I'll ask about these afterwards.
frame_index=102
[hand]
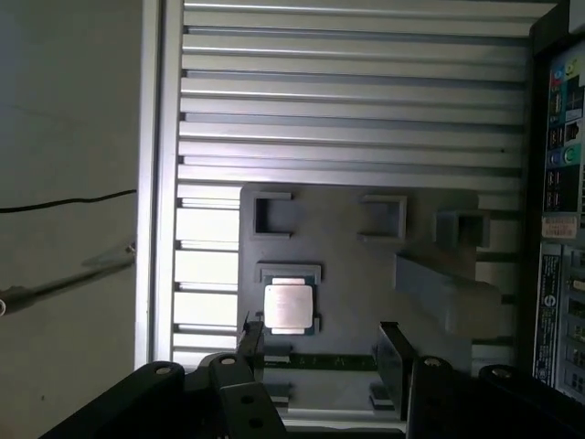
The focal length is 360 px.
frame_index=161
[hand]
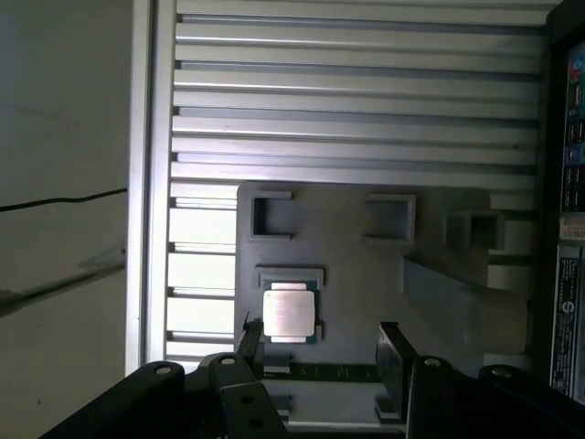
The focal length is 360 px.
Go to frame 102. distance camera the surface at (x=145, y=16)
Around 13 inches
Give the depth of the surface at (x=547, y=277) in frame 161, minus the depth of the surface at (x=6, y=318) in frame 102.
-35 inches
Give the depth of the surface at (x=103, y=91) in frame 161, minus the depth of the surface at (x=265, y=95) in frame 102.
32 inches
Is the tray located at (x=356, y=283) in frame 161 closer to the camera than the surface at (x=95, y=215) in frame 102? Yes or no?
Yes
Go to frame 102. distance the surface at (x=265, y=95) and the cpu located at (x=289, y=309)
Around 8 inches
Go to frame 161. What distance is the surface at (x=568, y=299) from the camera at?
Around 12 inches
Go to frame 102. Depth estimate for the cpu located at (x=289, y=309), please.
Around 12 inches
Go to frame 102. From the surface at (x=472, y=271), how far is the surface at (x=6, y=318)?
Around 57 inches
